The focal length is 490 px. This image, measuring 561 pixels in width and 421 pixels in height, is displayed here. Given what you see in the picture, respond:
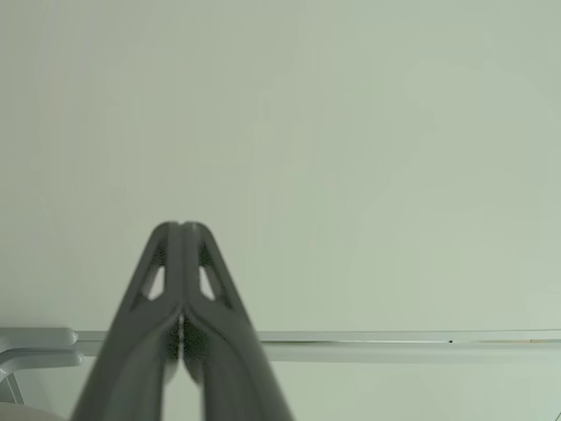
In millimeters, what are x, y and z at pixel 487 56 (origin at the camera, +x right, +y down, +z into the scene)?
(243, -186, 648)

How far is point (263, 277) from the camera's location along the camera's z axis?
0.835 m

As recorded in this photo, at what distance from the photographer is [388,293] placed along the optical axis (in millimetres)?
882

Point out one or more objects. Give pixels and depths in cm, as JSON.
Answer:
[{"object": "pale wall panel", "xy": [325, 69], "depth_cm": 63.6}]

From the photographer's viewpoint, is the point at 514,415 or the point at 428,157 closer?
the point at 428,157

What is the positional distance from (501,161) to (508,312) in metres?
0.320

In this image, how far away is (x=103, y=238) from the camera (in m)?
0.751

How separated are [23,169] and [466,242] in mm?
684

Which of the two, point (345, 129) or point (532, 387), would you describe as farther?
point (532, 387)

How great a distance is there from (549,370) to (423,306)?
31.0 centimetres

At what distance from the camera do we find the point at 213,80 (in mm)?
629

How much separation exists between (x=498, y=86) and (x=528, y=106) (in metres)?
0.052

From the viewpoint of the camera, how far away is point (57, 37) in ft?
1.865

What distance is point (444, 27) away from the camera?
0.622 metres

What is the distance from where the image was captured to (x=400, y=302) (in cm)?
89.6

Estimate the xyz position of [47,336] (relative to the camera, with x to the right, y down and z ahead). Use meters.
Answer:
(-0.436, 0.241, 0.856)

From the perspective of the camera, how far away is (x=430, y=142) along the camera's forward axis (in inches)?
28.02
